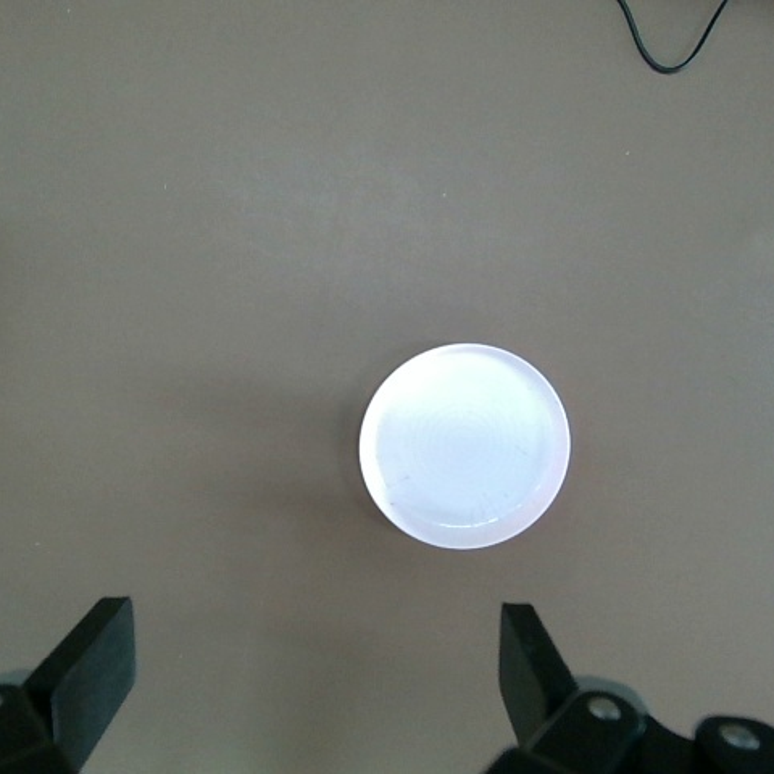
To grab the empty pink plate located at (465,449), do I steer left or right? Right.
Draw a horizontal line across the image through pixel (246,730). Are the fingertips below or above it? Above.
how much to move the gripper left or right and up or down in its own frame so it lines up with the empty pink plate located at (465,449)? 107 mm right, 41 mm down.
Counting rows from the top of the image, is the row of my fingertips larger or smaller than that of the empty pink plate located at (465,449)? Larger.
